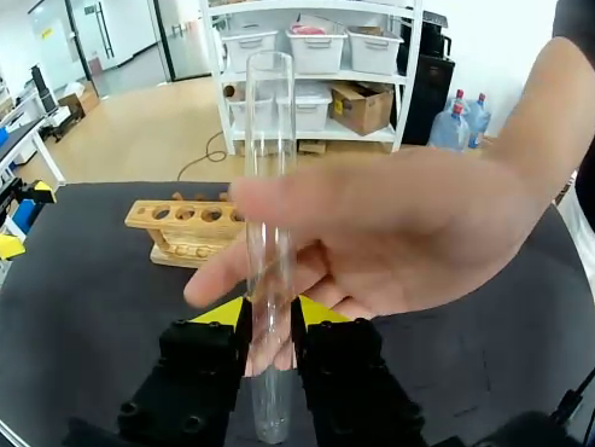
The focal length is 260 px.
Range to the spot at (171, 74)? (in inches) 107.8in
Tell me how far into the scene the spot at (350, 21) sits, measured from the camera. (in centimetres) 130.6cm
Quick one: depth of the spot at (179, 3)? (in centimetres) 197.7cm
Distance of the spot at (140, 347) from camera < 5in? nope
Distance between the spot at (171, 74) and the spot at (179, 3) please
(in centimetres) 104.9cm
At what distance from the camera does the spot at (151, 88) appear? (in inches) 107.9in
